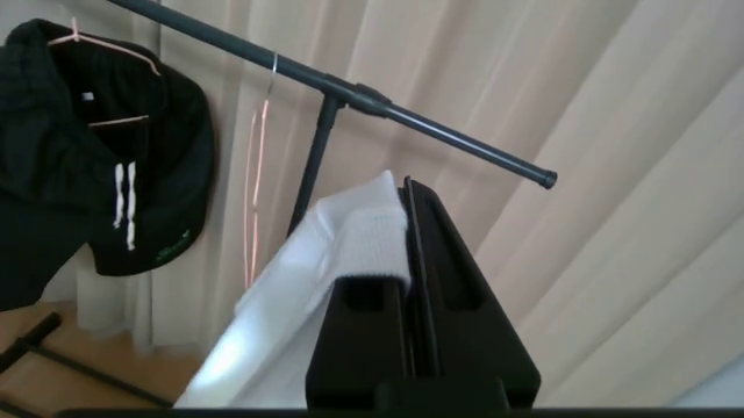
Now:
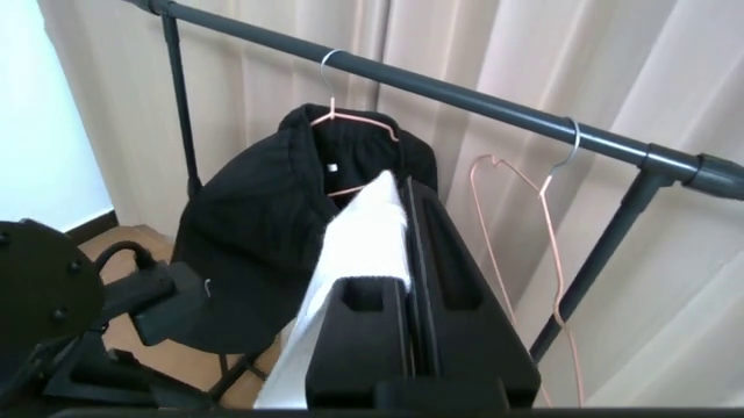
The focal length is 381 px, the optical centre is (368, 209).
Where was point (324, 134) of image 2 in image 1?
[70, 56]
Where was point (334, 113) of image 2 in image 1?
[78, 35]
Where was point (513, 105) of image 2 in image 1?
[231, 36]
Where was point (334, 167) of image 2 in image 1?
[89, 96]
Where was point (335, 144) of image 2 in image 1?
[86, 70]
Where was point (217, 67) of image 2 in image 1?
out of view
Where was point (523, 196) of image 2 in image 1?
[298, 142]
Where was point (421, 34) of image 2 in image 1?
out of view
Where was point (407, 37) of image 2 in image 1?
out of view
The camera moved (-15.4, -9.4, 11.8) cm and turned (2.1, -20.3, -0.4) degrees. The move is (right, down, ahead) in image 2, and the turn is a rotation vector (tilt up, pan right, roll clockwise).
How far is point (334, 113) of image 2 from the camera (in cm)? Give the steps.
In image 1: (78, 35)
Lens distortion: small
Corrected for the turn = (78, 35) rotated by (-2.1, 20.3, 0.4) degrees = (255, 78)
Shift in x = 255 - 334 = -79 px
Pixels from centre = 255 - 368 = -113 px
Depth = (focal length × move right - pixels from centre × move ahead) / shift = (381 × (-15.4) - (-113) × 11.8) / (-79) = (-5867.4 - (-1333.4)) / (-79) = -4534 / (-79) = 57.4 cm
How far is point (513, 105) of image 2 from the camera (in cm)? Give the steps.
In image 1: (231, 36)
Lens distortion: small
Corrected for the turn = (231, 36) rotated by (-2.1, 20.3, 0.4) degrees = (373, 62)
Shift in x = 373 - 513 = -140 px
Pixels from centre = 373 - 368 = 5 px
Depth = (focal length × move right - pixels from centre × move ahead) / shift = (381 × (-15.4) - 5 × 11.8) / (-140) = (-5867.4 - 59) / (-140) = -5926.4 / (-140) = 42.3 cm
